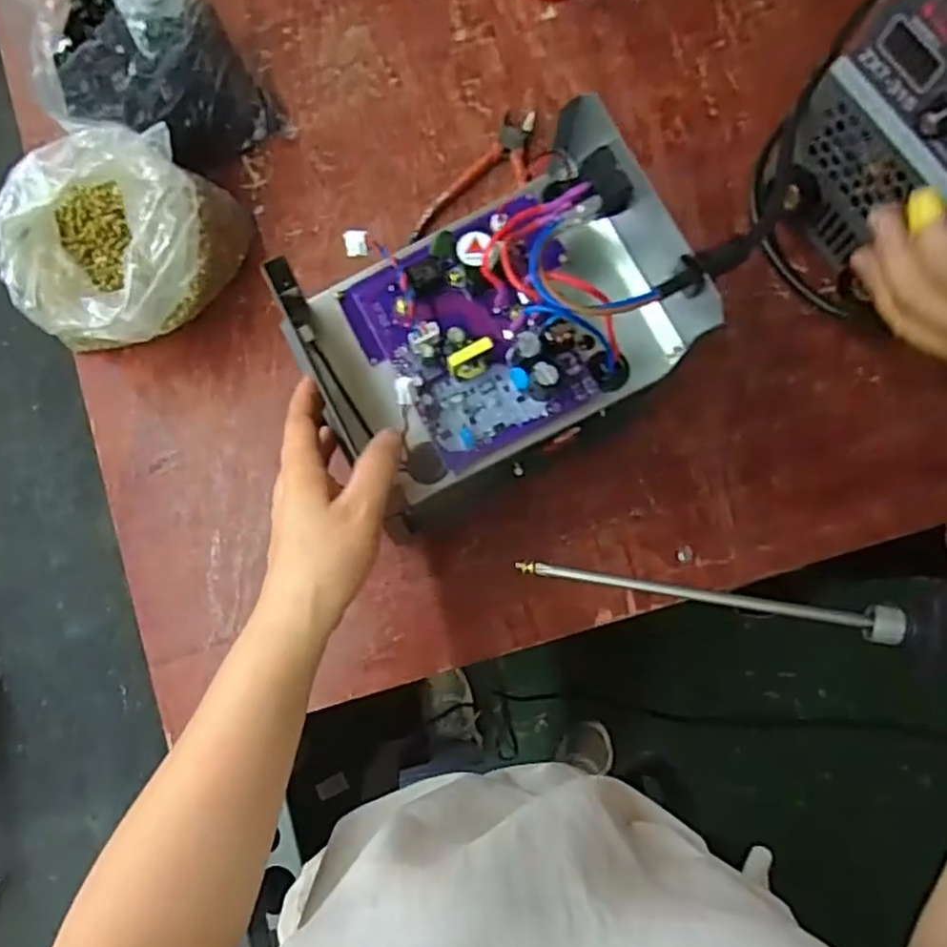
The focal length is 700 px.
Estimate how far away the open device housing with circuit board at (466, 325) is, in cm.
41.4
